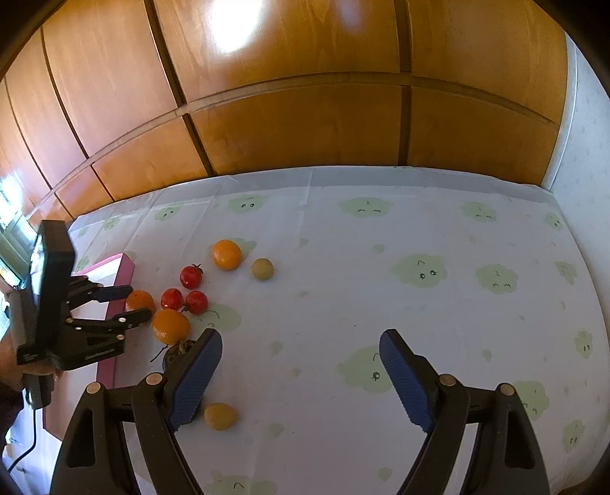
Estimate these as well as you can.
camera distance the spot at (447, 164) minus the spot at (343, 335) - 14 cm.
the wooden panelled wall at (305, 95) camera distance - 30 cm.
nearer item, the spot at (217, 176) vs the spot at (416, 173) - The spot at (416, 173).
measured depth of the spot at (154, 250) - 32 cm.
estimated depth of the spot at (446, 330) - 19 cm.
depth reading for the spot at (394, 123) - 31 cm.
